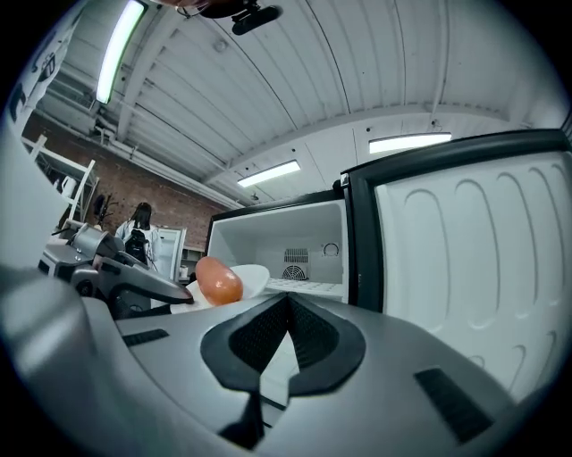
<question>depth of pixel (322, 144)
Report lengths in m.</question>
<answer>1.811</answer>
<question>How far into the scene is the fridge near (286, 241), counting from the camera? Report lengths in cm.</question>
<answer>47.5</answer>
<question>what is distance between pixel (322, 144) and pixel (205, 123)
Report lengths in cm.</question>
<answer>173.1</answer>
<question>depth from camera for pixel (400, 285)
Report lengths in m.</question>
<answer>0.102</answer>
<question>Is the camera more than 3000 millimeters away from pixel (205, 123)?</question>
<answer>nope</answer>
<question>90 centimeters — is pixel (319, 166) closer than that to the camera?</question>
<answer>nope</answer>
